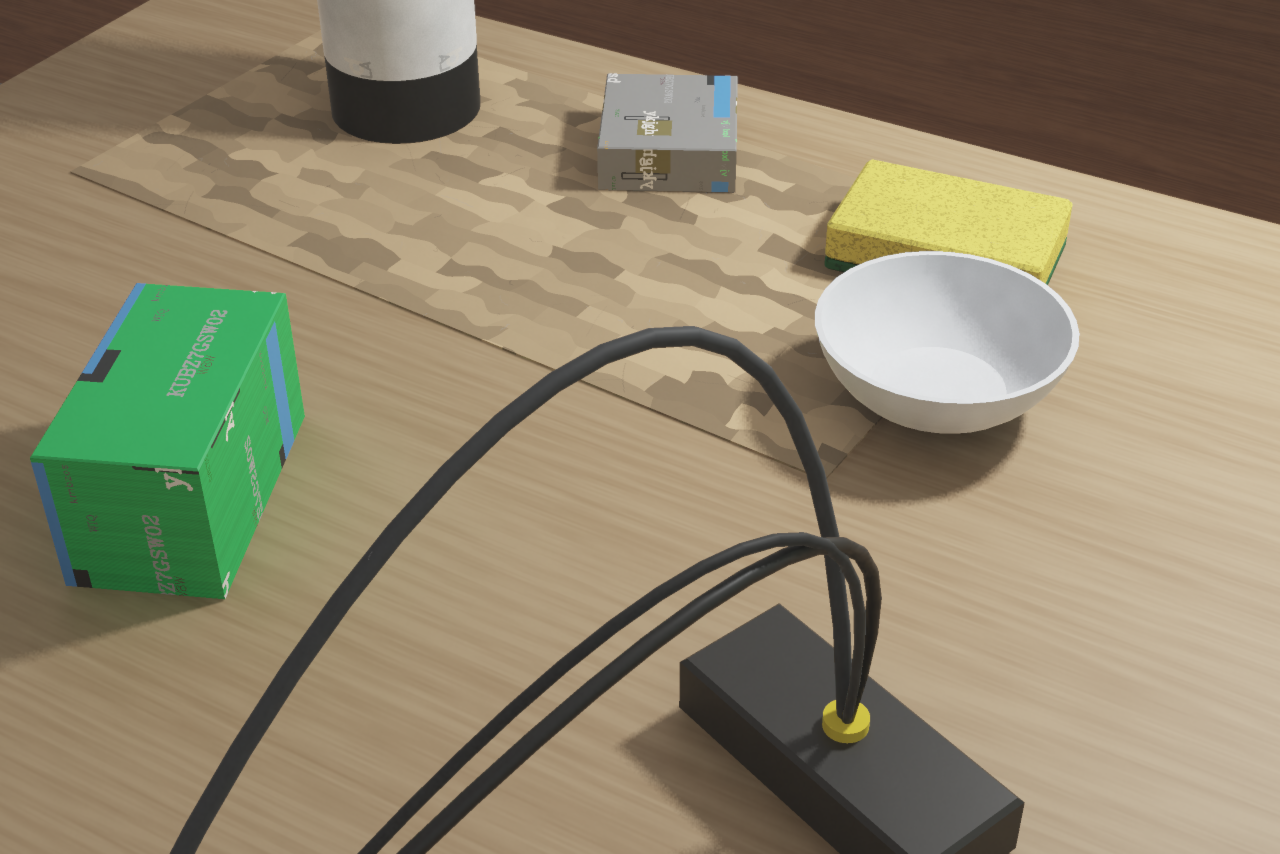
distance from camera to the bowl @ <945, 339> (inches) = 34.1
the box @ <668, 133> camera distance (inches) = 38.7
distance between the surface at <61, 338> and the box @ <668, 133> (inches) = 13.3
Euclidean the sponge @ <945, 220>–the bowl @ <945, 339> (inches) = 3.1
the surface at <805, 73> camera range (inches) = 109.3
